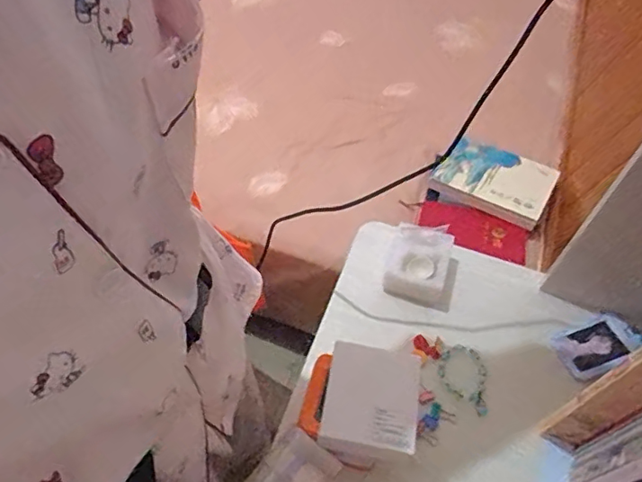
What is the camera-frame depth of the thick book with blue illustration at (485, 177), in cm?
116.3
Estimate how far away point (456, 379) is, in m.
0.676
